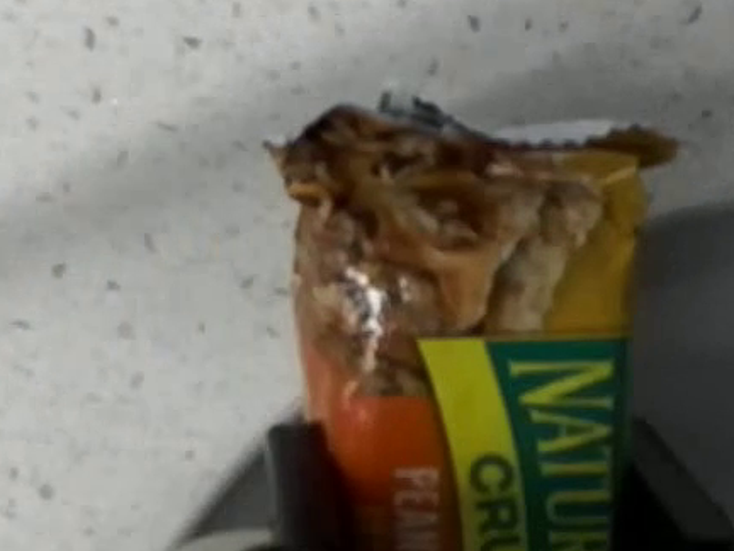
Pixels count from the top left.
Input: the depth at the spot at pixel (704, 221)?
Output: 21.8 cm.
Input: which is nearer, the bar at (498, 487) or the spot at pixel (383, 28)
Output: The bar at (498, 487).
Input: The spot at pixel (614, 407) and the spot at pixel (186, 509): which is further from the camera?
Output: The spot at pixel (186, 509).
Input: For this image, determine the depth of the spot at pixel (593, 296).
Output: 15.9 cm.
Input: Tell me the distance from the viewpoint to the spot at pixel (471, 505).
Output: 15.9 cm.
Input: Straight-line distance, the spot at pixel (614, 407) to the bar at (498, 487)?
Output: 1.7 cm.
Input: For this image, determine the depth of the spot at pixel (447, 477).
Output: 15.9 cm.
